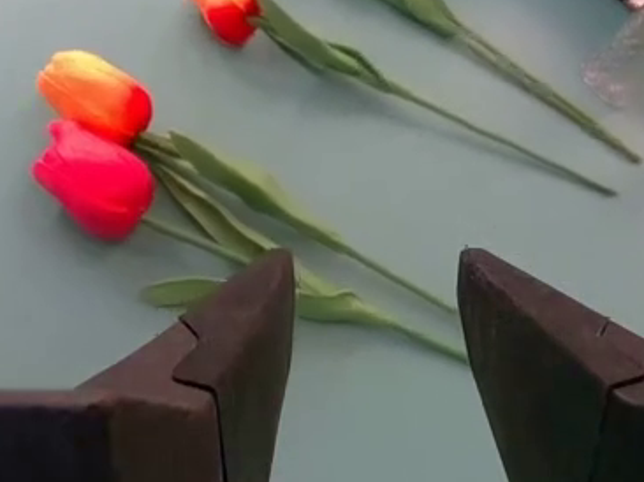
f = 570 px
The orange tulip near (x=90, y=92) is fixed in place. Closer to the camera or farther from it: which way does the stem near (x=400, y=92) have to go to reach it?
closer
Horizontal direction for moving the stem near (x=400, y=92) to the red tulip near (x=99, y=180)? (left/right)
left
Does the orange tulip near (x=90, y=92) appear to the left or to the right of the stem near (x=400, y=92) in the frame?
left
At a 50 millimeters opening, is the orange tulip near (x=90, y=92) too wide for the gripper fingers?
no
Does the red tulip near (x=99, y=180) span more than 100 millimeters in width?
no
